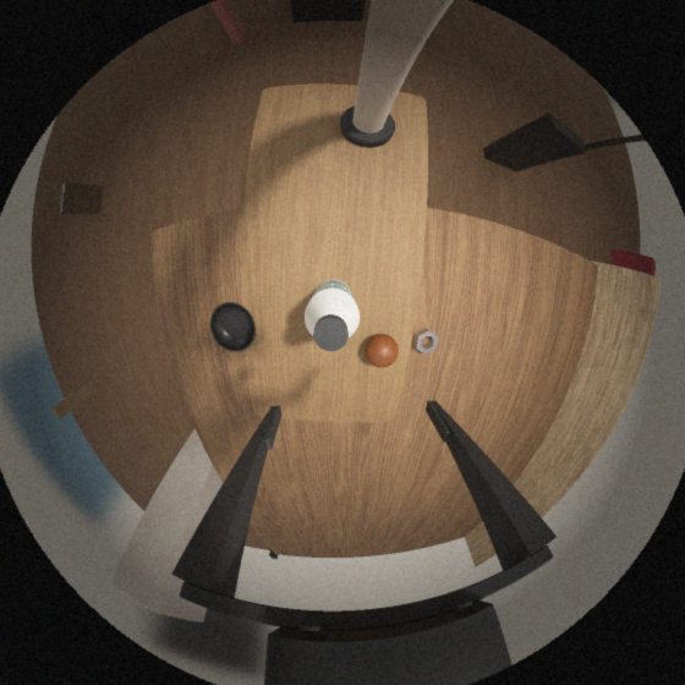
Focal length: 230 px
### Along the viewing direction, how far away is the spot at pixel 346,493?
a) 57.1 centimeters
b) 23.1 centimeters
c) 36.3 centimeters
a

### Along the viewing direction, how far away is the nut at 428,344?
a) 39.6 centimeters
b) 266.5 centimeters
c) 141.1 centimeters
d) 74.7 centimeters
a

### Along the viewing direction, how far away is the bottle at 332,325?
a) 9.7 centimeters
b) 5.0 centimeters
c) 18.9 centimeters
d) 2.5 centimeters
c

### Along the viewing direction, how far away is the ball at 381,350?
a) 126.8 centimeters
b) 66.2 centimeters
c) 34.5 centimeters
c

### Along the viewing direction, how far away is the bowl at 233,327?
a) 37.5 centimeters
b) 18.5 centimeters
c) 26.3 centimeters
a

